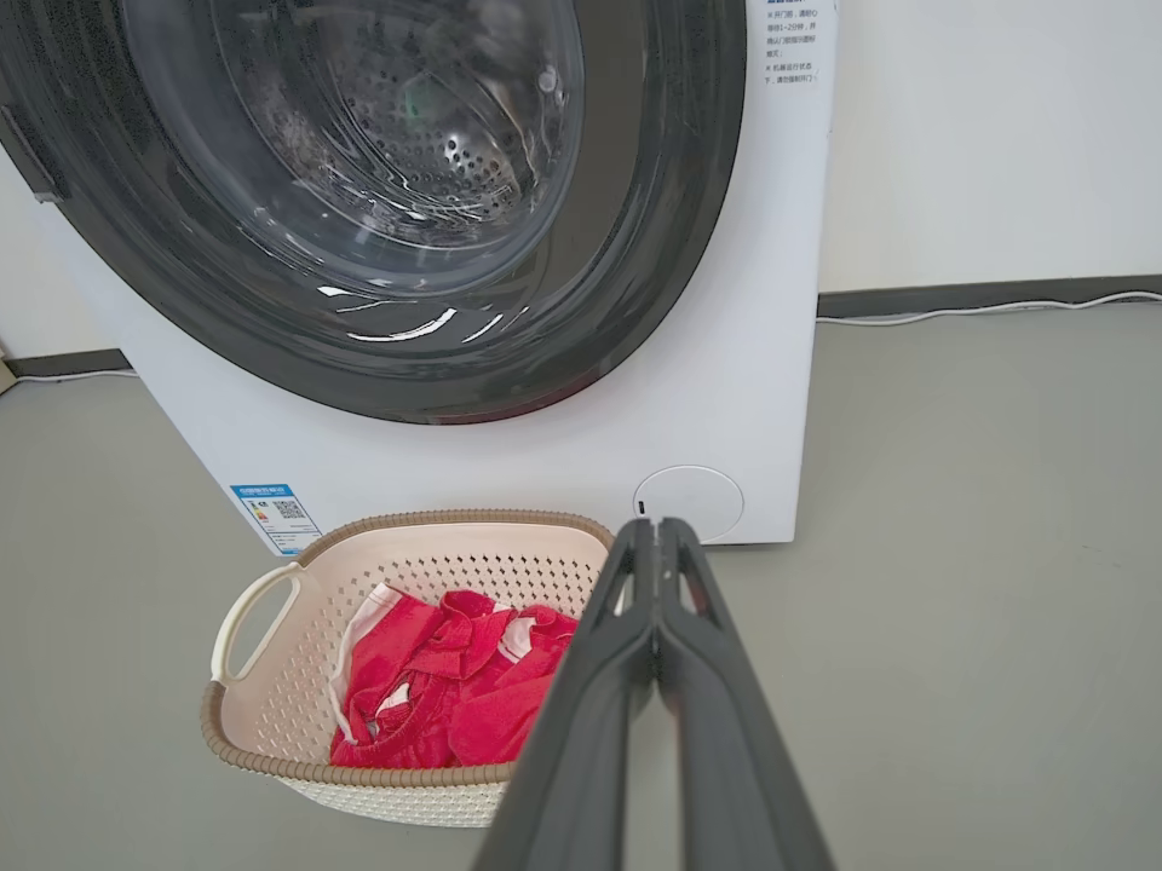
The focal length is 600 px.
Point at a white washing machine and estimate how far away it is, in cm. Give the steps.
Location: (429, 219)
Edges: (75, 277), (816, 277)
Size in pixels = 816 - 75 = 741 px
True size ~ 58.0 cm
Distance = focal length * true size / size in pixels = 600 * 58.0 / 741 = 47.0 cm
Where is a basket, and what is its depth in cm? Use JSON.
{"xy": [515, 554], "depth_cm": 54.3}
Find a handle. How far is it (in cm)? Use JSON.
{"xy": [288, 570], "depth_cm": 50.2}
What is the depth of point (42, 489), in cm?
90.9
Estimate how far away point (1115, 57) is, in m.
0.697
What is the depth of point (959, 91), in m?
0.736
